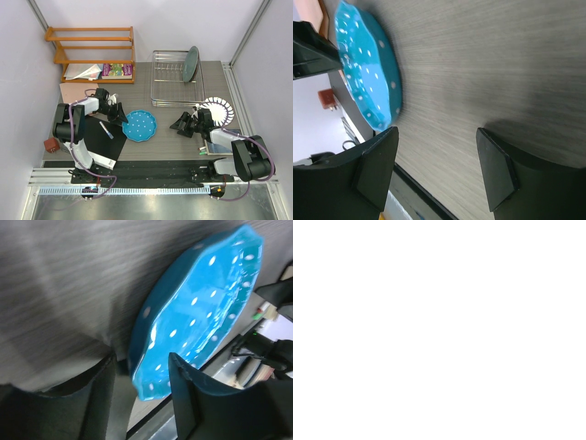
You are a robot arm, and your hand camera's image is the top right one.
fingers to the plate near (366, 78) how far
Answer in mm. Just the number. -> 215
